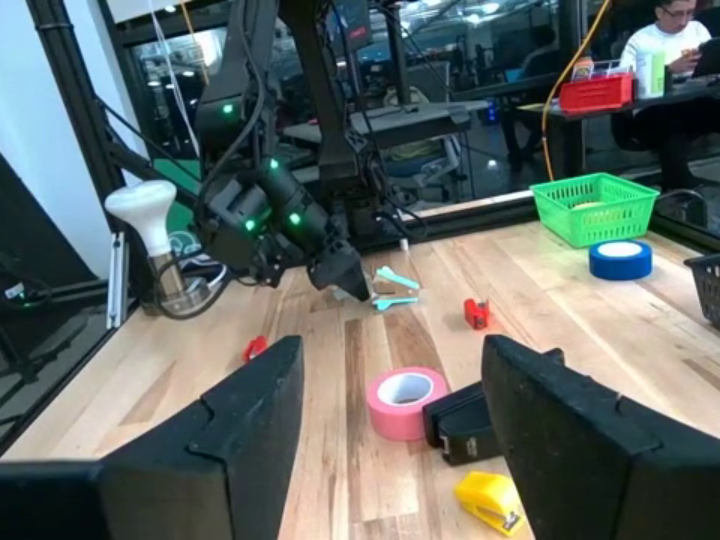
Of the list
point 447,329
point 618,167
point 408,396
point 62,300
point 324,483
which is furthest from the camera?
point 618,167

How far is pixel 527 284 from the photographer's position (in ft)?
1.830

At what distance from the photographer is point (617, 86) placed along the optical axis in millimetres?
2217

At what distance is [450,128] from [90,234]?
2180 mm

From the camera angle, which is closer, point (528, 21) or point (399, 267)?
point (399, 267)

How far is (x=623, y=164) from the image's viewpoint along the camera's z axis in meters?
3.097

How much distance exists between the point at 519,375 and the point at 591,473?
0.023 m

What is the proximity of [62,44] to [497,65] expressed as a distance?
3.214 m

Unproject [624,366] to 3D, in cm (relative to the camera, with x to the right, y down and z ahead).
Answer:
(21.1, 7.7, 38.7)

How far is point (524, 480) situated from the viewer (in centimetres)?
8.6

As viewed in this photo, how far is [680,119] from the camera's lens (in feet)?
8.446

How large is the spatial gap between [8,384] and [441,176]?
2.760m

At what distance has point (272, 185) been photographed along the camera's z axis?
0.503m

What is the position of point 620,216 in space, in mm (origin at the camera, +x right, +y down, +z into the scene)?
(329, -67, 614)

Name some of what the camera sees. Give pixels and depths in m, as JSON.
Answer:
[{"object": "table", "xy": [540, 330], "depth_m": 0.460}]

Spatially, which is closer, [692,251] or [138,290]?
[692,251]

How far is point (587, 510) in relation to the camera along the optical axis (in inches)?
2.68

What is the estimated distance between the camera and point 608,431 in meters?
0.064
